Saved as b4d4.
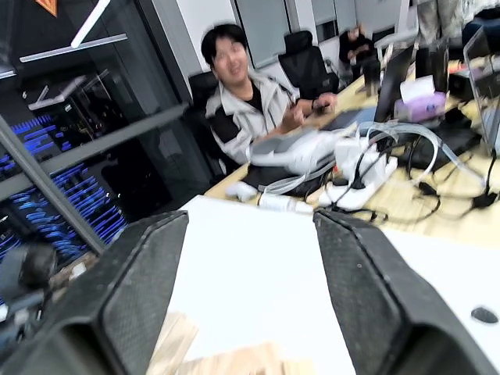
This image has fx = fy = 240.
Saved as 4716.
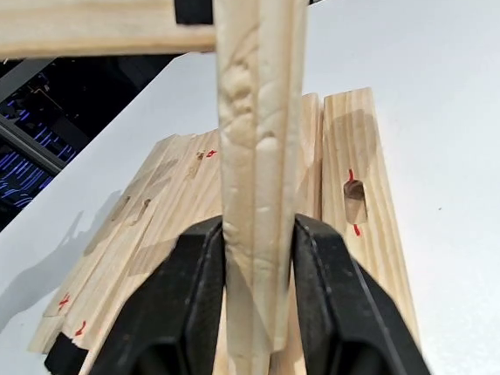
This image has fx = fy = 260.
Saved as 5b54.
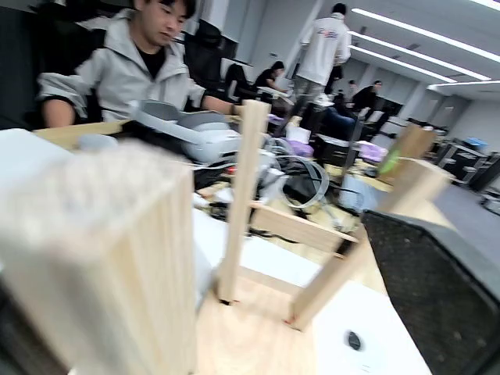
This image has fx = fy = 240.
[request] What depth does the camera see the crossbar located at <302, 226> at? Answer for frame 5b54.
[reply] Approx. 233 millimeters.
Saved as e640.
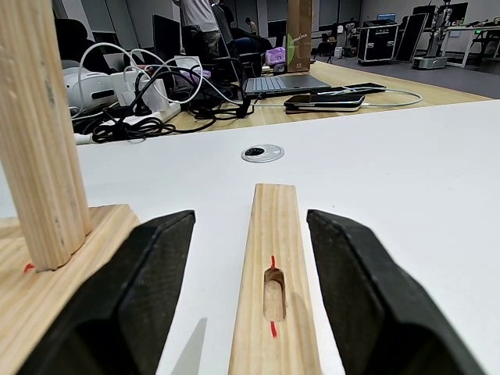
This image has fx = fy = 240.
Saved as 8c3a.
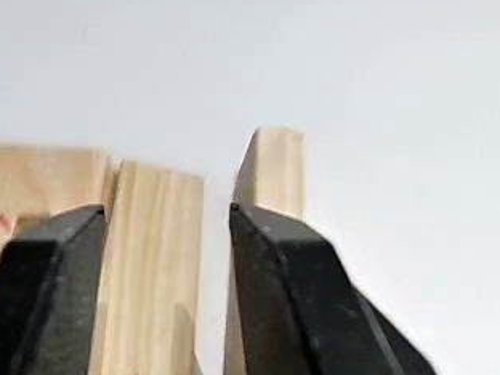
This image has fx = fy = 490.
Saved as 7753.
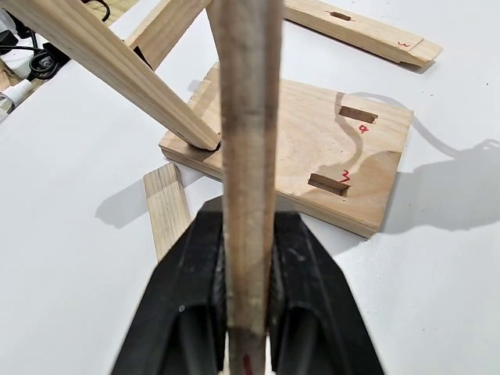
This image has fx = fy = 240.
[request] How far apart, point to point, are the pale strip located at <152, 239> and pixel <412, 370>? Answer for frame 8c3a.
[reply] Approx. 122 millimeters.
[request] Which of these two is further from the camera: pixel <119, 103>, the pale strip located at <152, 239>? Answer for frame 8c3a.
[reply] Pixel <119, 103>.
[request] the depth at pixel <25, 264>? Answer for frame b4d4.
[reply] Approx. 193 millimeters.
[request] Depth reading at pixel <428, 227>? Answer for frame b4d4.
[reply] Approx. 430 millimeters.
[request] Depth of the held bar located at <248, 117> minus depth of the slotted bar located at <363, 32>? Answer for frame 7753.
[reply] Approx. -261 millimeters.
